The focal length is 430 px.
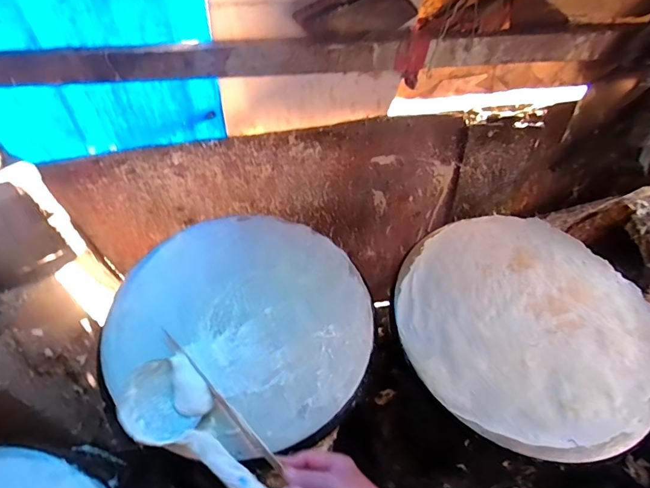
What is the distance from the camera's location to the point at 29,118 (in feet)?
2.368

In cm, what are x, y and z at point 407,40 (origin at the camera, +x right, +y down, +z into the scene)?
(12.7, -31.3, 64.9)

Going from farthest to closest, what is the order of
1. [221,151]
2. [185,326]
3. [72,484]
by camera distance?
[221,151] > [185,326] > [72,484]

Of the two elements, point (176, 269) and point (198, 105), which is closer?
point (176, 269)

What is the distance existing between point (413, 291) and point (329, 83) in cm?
38.1

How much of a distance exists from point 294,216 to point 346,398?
522 millimetres

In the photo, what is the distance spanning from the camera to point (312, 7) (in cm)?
60.1

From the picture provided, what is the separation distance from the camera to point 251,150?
82.4 centimetres

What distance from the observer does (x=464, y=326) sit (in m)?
0.620

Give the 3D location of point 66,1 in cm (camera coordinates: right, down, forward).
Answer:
(-36.1, -33.8, 58.3)

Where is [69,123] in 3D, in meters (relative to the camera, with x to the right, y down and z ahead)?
(-0.448, -0.211, 0.740)

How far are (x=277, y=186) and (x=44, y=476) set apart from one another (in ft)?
2.011

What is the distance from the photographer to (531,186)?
3.337 ft

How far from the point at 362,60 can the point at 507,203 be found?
1.936 ft

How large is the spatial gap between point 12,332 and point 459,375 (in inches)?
26.45

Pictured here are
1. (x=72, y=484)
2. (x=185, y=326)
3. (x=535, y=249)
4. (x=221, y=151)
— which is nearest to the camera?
(x=72, y=484)

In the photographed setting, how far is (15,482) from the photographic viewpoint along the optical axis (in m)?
0.470

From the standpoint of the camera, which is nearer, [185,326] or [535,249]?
[185,326]

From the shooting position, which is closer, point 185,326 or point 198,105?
point 185,326

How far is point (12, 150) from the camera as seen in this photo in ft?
2.518

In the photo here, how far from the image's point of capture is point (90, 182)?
83.2 centimetres

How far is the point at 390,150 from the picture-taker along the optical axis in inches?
34.69

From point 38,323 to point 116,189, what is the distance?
0.941 ft
